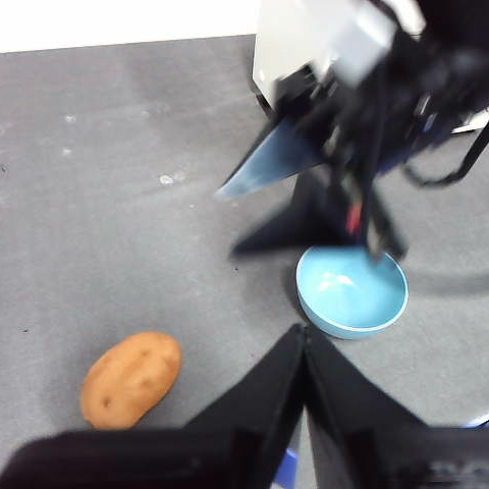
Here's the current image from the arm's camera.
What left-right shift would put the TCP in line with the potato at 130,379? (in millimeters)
143 mm left
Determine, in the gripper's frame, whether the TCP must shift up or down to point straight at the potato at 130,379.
down
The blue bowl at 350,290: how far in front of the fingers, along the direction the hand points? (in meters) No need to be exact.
approximately 0.38 m
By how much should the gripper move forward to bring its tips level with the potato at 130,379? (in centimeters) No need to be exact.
approximately 22 cm
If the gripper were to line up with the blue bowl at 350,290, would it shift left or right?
right
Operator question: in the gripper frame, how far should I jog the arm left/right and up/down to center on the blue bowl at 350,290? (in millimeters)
55 mm right; 167 mm down
